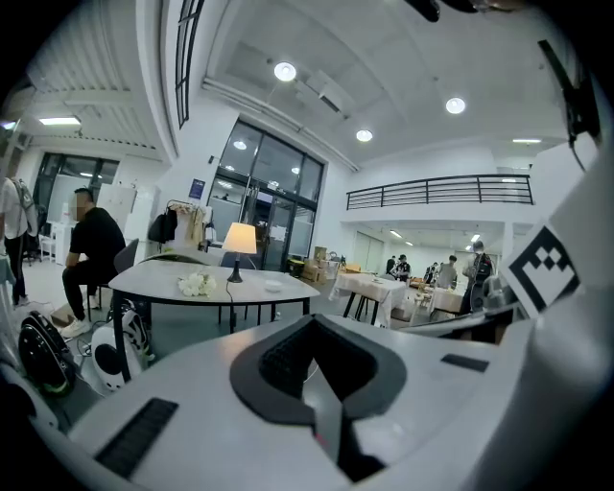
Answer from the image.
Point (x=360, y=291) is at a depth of 5.2 feet.
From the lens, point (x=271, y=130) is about 12.6 feet away.
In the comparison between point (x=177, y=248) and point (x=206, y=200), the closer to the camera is point (x=177, y=248).
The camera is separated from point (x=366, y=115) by 10.9 feet.
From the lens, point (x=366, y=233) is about 19.1 feet away.
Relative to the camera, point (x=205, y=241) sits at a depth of 9.5 feet.
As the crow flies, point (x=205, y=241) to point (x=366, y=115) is 18.2 feet.
